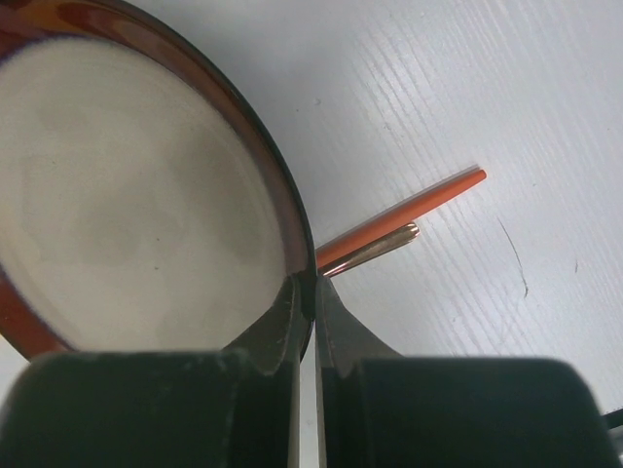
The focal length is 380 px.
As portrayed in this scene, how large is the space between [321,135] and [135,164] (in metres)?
0.09

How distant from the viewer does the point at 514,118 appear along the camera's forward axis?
0.565ft

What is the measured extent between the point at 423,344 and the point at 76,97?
210 mm

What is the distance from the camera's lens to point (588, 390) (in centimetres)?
3.3

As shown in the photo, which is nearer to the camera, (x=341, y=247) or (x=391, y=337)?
(x=341, y=247)

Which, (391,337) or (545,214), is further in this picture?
(391,337)

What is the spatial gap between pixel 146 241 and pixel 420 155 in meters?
0.14

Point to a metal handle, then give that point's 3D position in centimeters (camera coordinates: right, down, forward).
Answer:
(384,244), at (3.7, 0.5, 19.4)

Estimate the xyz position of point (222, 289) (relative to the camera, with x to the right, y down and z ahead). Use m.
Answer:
(-0.043, 0.026, 0.186)

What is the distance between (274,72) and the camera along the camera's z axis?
17.1 cm

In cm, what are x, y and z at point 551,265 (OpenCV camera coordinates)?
(12.5, 1.6, 19.7)

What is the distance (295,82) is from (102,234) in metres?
0.12

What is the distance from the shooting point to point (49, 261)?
0.20m

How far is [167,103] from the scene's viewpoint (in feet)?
0.51

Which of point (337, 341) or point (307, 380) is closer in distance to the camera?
point (337, 341)

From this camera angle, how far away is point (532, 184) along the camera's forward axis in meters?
0.18

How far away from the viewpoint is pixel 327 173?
18.5cm

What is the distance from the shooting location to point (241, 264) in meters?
0.18
